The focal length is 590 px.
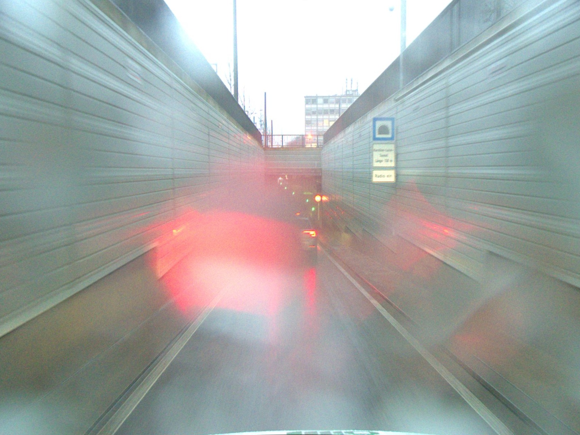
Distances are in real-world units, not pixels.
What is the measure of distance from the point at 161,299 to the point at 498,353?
5004 millimetres

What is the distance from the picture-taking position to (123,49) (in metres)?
7.06

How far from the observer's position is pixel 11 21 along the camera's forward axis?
164 inches

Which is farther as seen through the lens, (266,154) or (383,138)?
(266,154)

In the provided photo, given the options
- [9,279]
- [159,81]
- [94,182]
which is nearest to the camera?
[9,279]

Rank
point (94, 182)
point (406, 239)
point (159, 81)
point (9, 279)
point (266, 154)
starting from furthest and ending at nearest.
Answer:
point (266, 154) → point (406, 239) → point (159, 81) → point (94, 182) → point (9, 279)

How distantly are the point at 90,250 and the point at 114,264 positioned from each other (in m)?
0.85

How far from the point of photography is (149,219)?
8.30 metres

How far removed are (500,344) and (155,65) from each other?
19.6ft

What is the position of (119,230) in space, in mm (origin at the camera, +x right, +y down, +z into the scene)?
(-1994, 142, 6882)

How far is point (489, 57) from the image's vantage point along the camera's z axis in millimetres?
8289

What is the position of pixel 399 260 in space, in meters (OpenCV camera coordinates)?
(2.82, 1.04, 14.96)

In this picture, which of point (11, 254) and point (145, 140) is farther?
point (145, 140)

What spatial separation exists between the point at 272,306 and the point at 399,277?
18.1 ft

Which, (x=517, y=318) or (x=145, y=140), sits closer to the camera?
(x=517, y=318)

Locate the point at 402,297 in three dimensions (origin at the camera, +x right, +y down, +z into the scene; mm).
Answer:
(2856, 1947, 14845)

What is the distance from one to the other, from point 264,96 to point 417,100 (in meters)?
3.87

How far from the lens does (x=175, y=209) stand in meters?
10.3

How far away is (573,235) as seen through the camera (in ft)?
19.3

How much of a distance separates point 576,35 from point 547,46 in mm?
642

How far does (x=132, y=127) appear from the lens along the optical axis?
286 inches

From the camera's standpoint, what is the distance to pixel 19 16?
431 cm

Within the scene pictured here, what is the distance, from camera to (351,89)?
48.8 feet
